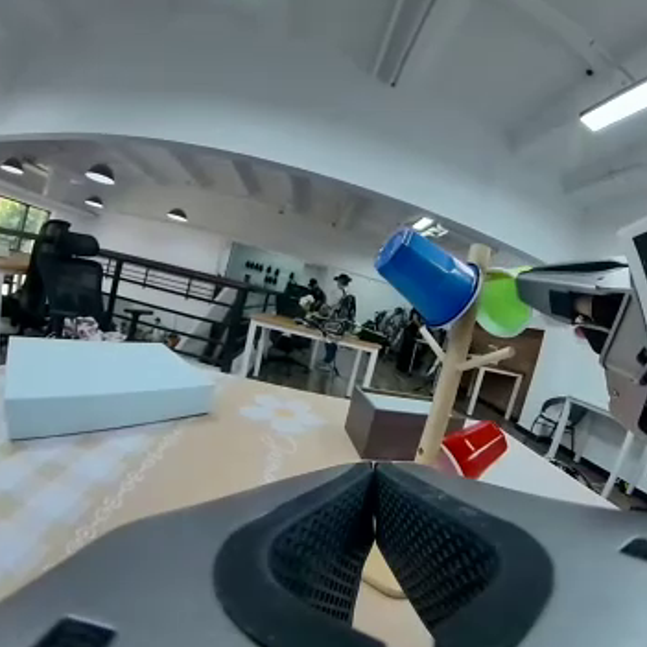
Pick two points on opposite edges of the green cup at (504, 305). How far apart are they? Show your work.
True size ≈ 6.1 cm
Edges: (494, 336), (514, 276)
Size in the image = √((514 − 494)² + (336 − 276)²) = 63 px
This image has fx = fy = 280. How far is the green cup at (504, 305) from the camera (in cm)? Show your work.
Depth = focal length × true size / size in the image = 280 × 6.1 / 63 = 27.1 cm
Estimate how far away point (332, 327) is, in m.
2.56
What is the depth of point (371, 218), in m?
5.35
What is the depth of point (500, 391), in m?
4.36
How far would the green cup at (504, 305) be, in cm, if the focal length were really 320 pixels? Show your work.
Depth = focal length × true size / size in the image = 320 × 6.1 / 63 = 31.0 cm
